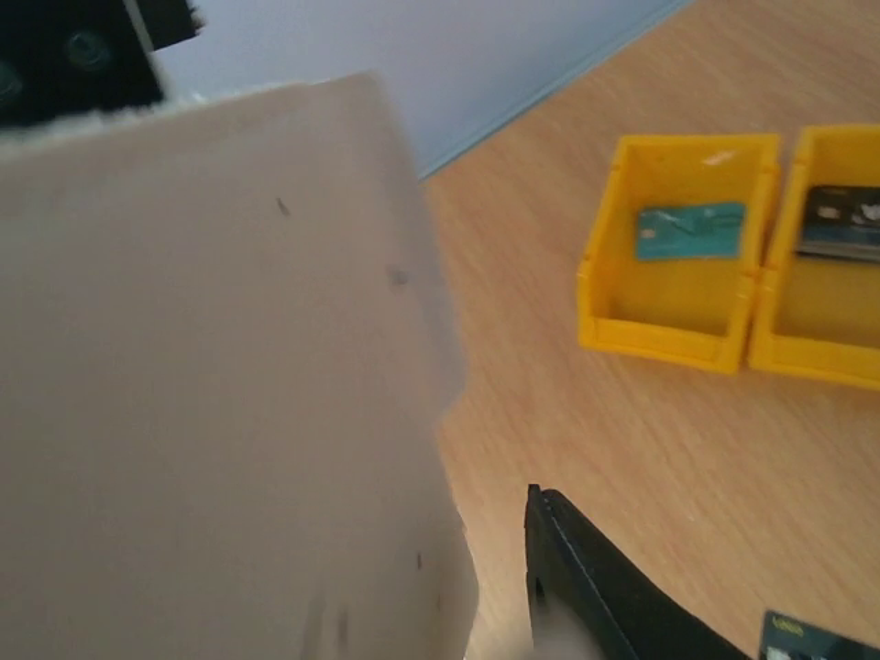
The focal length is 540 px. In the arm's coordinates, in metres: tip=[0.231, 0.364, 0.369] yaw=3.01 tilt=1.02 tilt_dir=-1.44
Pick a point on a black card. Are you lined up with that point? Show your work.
Black card: at (789, 638)
Spot straight below the gripper: (634, 602)
Error right in the picture: about 0.091 m
Error up in the picture: about -0.021 m
Picture right, in the arm's axes = (cos(yaw), sin(yaw)) = (cos(3.01), sin(3.01)) = (-0.991, 0.131)
Picture up, in the arm's axes = (-sin(yaw), cos(yaw)) = (-0.131, -0.991)
Move = error right * picture right + error up * picture up = 0.091 * (-0.991, 0.131) + (-0.021) * (-0.131, -0.991) = (-0.087, 0.033) m
Goal = tip + move = (0.231, 0.364) + (-0.087, 0.033) = (0.144, 0.397) m
Distance to move = sqrt((-0.087)^2 + 0.033^2) = 0.093 m
Lined up (within 0.02 m)? 0.093 >= 0.02, so no
